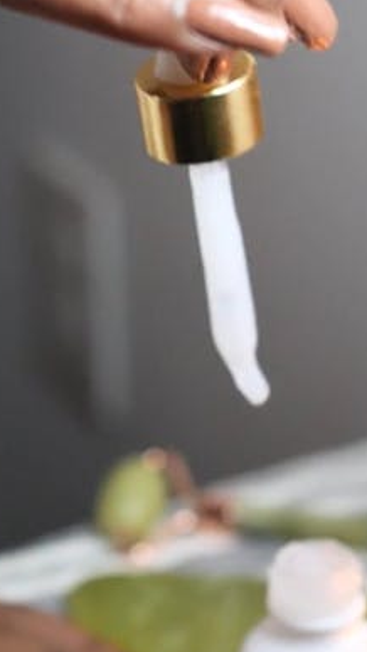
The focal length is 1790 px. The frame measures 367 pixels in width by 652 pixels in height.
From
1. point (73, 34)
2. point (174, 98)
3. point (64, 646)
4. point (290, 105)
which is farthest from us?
point (73, 34)

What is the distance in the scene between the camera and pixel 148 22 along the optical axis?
1.25 feet

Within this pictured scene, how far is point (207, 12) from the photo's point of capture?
1.27 feet

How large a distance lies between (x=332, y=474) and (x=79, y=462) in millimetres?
596

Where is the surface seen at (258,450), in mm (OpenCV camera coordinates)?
(49, 81, 1177)

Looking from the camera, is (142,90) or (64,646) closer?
(142,90)

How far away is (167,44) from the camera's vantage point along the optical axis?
39 centimetres

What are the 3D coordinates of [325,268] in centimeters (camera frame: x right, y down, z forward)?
(8, -3, 107)

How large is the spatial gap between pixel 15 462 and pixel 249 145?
3.53 ft

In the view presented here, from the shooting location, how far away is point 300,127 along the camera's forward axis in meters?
1.02

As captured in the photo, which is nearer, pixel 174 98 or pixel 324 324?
pixel 174 98

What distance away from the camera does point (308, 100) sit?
1005mm

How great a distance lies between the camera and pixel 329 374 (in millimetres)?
1094

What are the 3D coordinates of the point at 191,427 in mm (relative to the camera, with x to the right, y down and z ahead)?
(5, 70, 1253)

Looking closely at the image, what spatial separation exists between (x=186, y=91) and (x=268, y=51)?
3 cm

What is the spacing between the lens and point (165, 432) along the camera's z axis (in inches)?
50.8

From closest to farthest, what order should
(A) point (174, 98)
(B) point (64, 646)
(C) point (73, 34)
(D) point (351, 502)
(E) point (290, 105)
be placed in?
(A) point (174, 98) < (B) point (64, 646) < (D) point (351, 502) < (E) point (290, 105) < (C) point (73, 34)

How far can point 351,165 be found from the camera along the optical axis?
3.37ft

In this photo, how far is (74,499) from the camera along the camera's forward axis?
144 cm

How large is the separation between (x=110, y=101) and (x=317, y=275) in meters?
0.24

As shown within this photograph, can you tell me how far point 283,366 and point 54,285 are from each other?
0.35m

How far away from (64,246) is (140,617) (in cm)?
66

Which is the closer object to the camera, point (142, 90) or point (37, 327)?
point (142, 90)
